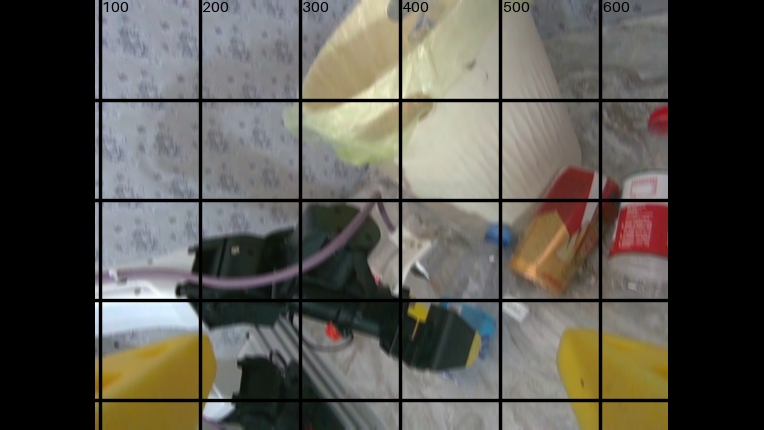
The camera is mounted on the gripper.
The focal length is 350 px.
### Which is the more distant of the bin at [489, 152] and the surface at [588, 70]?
the surface at [588, 70]

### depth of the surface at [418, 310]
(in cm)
34.5 centimeters

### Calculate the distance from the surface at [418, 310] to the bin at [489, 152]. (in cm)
17.6 centimeters

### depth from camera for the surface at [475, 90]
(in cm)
31.0 centimeters

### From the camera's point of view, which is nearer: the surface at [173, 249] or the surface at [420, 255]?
the surface at [420, 255]

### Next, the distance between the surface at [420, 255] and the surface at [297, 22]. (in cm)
60.5 centimeters

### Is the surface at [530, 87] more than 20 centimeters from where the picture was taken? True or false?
true

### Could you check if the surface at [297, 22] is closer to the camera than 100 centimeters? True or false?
true

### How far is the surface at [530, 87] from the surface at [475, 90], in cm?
7.4 centimeters

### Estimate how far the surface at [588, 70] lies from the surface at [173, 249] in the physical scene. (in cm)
80.8 centimeters

